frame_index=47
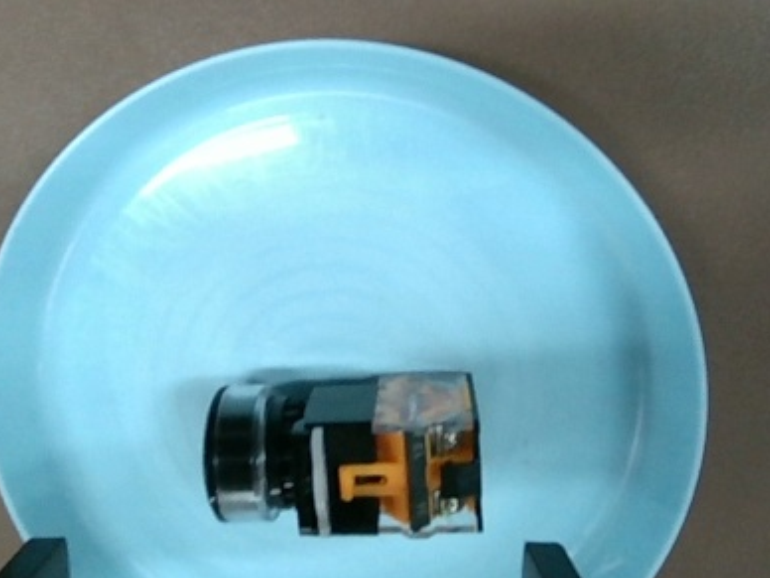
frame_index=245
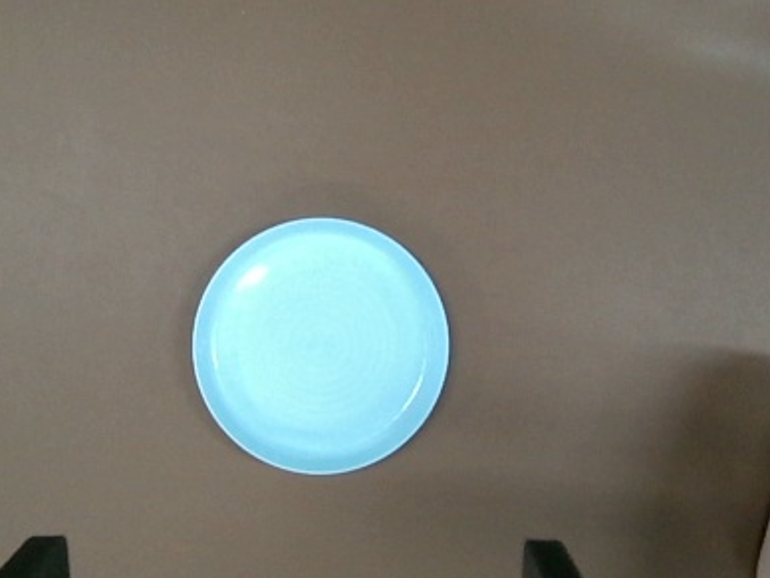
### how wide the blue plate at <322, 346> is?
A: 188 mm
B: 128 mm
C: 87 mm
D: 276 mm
A

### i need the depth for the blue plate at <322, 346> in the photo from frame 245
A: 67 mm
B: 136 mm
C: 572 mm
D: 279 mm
C

